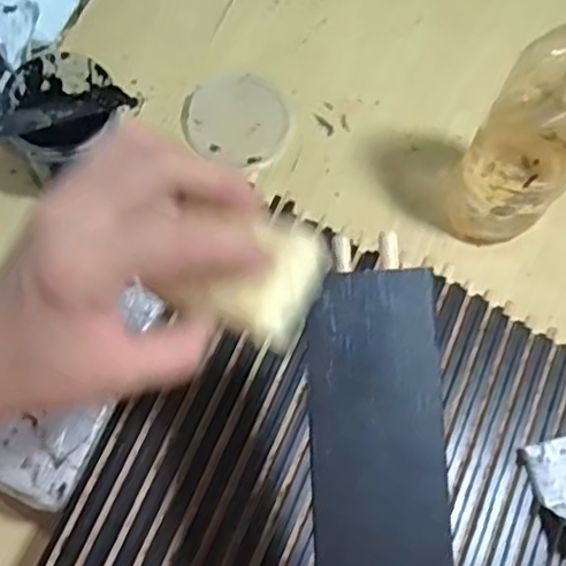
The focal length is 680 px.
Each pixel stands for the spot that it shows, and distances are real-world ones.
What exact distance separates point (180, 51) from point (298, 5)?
11.2cm

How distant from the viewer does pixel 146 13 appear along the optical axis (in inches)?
23.44

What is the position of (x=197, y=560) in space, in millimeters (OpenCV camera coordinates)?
(-50, 162, 377)

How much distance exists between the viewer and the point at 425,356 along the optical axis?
28.8 centimetres

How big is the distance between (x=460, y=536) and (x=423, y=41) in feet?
1.342

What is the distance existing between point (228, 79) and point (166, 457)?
0.322 m

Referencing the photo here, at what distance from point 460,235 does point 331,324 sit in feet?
0.935

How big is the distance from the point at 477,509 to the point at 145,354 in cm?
25.2

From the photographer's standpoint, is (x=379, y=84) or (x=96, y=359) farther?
(x=379, y=84)

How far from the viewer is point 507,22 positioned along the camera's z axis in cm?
62.4

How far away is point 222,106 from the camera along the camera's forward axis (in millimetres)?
560

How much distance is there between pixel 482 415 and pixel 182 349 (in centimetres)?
24.0

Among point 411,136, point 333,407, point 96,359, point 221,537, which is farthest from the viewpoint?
point 411,136

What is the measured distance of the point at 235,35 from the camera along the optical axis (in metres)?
0.604

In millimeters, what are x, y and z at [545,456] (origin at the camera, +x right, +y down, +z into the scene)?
(156, 106, 419)

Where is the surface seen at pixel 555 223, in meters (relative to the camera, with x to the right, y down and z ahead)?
(0.207, -0.043, 0.559)

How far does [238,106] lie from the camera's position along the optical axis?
562mm

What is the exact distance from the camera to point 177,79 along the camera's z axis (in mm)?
584

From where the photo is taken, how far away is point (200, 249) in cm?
24.0

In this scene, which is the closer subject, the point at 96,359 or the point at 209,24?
the point at 96,359

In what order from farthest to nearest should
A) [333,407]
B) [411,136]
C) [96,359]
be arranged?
1. [411,136]
2. [333,407]
3. [96,359]

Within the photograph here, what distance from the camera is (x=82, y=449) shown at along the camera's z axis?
1.271 feet

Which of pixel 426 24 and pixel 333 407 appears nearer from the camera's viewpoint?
pixel 333 407
